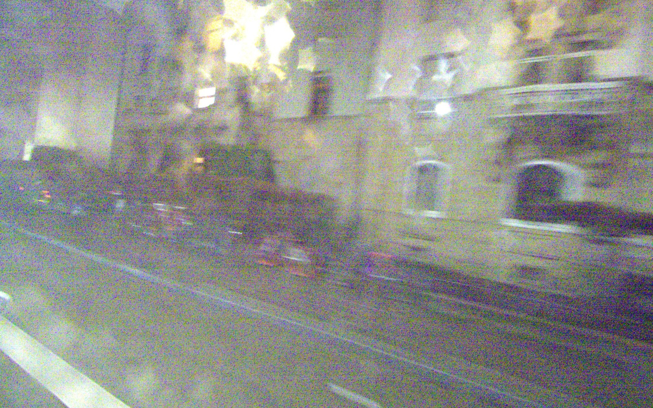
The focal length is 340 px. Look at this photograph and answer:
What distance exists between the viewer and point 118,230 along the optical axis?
10.5 m

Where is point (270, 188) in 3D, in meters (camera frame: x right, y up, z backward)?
(-1.49, 0.61, -8.76)

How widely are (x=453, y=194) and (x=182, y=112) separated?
43.3 ft

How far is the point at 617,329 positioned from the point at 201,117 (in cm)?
1616

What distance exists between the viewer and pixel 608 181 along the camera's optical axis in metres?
9.09

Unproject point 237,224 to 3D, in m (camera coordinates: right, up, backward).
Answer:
(-2.29, -0.28, -8.53)

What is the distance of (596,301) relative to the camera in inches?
288

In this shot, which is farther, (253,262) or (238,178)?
(238,178)

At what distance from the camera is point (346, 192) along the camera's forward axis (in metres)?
13.7

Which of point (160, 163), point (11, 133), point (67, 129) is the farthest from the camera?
point (11, 133)

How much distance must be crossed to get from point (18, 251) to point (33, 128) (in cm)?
3962

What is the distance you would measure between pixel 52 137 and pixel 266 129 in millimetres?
29135

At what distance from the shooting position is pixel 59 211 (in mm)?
13790

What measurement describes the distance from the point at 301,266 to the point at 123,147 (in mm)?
17053

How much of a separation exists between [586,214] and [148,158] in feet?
71.1

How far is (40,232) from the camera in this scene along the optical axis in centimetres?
884

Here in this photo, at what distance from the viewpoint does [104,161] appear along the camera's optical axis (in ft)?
94.0

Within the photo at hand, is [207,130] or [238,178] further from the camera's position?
[207,130]

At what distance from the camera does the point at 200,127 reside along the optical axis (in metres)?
15.8

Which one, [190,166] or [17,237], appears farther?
[190,166]

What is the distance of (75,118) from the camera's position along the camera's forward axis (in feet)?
109

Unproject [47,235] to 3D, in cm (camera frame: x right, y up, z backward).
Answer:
(-697, -54, -833)

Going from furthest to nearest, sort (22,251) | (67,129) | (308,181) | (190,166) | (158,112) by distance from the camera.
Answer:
(67,129), (158,112), (190,166), (308,181), (22,251)
